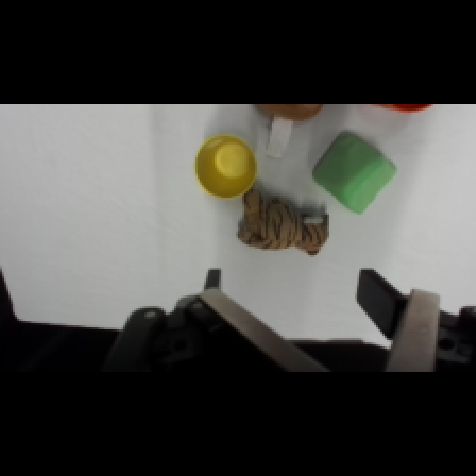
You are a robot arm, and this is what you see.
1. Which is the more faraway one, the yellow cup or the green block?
yellow cup
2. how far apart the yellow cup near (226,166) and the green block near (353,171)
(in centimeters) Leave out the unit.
18.0
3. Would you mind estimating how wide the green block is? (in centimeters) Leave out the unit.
8.6
